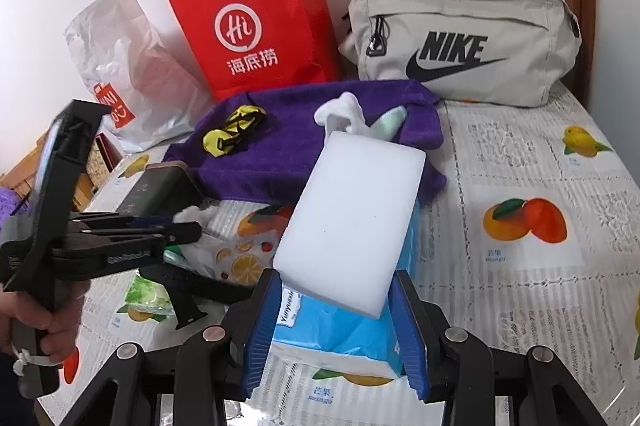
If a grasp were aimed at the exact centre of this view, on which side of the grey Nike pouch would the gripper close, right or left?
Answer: Left
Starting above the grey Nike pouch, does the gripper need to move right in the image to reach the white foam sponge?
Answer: No
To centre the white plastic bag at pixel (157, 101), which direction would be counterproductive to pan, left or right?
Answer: Right
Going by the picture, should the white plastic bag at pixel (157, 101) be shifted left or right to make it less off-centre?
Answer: Right
